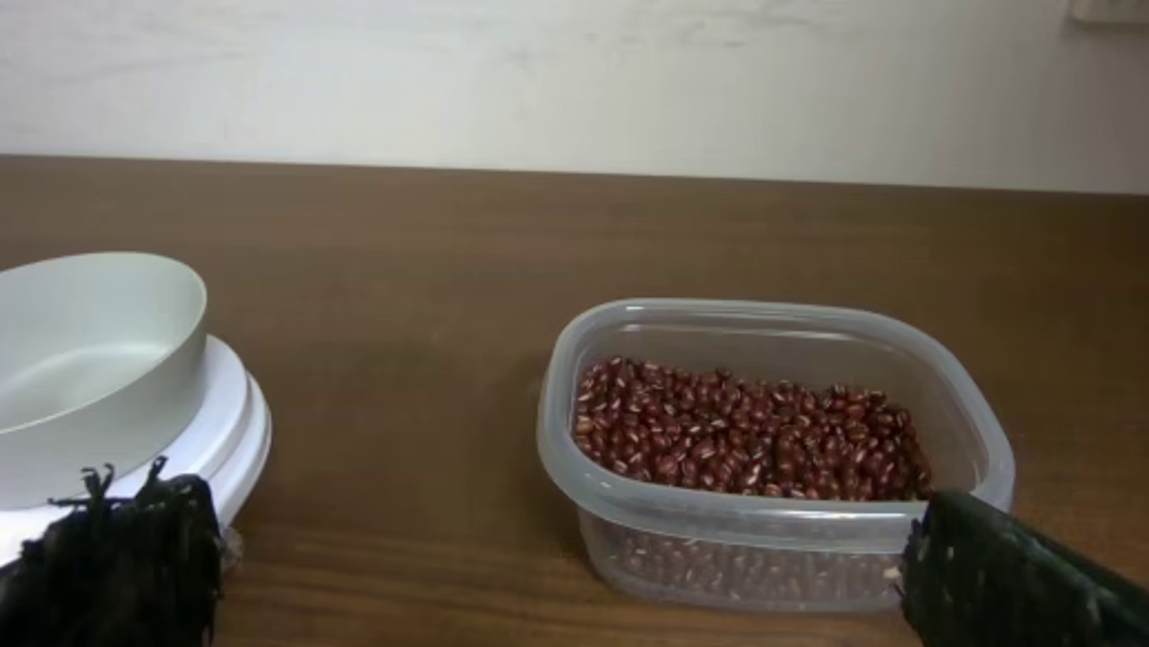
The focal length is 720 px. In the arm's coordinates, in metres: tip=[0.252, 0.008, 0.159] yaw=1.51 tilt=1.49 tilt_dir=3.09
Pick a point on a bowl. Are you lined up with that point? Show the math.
Bowl: at (34, 374)
Where the gripper would land if lowered straight down: below the picture
Offset right in the picture ≈ -0.241 m
Offset up in the picture ≈ 0.182 m
Picture right, in the arm's axes = (cos(yaw), sin(yaw)) = (cos(1.51), sin(1.51)) = (0.061, 0.998)
Picture up, in the arm's axes = (-sin(yaw), cos(yaw)) = (-0.998, 0.061)
Move = offset right × picture right + offset up × picture up = -0.241 × (0.061, 0.998) + 0.182 × (-0.998, 0.061) = (-0.196, -0.229) m
Target = tip + move = (0.252, 0.008) + (-0.196, -0.229) = (0.056, -0.221) m
Distance to move = √((-0.196)² + (-0.229)²) = 0.301 m
Lined up (within 0.02 m)? 0.301 ≥ 0.02, so no
